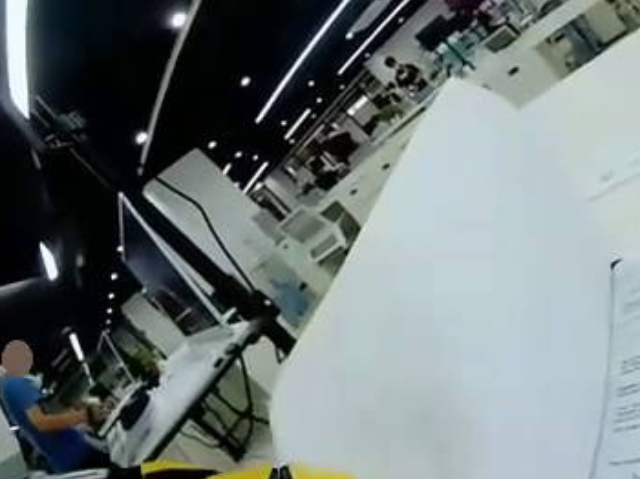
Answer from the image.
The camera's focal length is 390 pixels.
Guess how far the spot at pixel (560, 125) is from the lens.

~0.56 metres

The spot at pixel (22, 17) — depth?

~1.19 metres

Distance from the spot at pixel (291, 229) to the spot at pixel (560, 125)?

~3.00 metres

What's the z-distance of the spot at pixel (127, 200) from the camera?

~0.48 metres

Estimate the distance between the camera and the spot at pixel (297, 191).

~5.16 metres

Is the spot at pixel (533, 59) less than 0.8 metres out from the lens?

no

